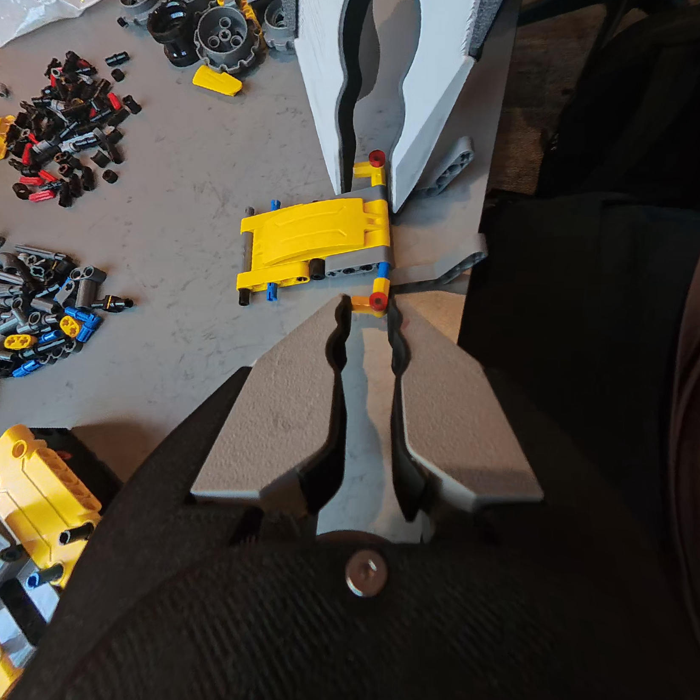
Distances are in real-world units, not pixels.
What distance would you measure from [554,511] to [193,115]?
0.901 feet

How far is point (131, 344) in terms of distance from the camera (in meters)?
0.189

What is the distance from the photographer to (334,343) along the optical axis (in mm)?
106

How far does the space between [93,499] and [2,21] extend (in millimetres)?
385

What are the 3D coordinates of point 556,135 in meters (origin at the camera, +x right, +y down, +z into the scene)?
(0.406, -0.422, 0.625)

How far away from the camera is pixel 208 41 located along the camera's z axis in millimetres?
206

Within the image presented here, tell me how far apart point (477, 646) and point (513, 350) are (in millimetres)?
221

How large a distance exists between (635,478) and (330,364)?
0.216 metres

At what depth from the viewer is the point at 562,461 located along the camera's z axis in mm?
69

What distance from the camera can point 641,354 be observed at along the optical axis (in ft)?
0.679

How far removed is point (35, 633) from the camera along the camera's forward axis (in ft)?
0.429

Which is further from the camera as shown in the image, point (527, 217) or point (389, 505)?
point (527, 217)

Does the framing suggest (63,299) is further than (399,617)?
Yes

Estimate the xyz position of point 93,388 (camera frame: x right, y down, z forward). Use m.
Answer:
(-0.132, 0.019, 0.188)

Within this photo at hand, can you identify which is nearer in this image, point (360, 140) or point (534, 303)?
point (360, 140)

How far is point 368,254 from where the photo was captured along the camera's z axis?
15.0 centimetres

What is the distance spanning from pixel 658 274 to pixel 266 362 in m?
0.262

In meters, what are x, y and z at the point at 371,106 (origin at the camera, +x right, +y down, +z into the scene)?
(0.013, -0.139, 0.187)

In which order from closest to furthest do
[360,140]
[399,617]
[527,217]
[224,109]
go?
[399,617] < [360,140] < [224,109] < [527,217]

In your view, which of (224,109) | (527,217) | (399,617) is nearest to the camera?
(399,617)

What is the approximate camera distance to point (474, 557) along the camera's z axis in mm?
52

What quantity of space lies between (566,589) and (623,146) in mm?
694

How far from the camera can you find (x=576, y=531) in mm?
58
